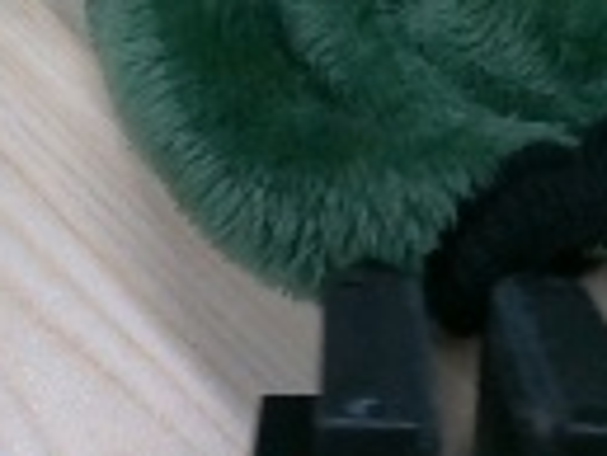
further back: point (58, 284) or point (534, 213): point (58, 284)
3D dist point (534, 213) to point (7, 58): 98 millimetres
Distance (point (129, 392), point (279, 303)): 22 millimetres
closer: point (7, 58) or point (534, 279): point (534, 279)
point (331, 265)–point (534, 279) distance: 19 millimetres
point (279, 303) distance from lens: 131 millimetres
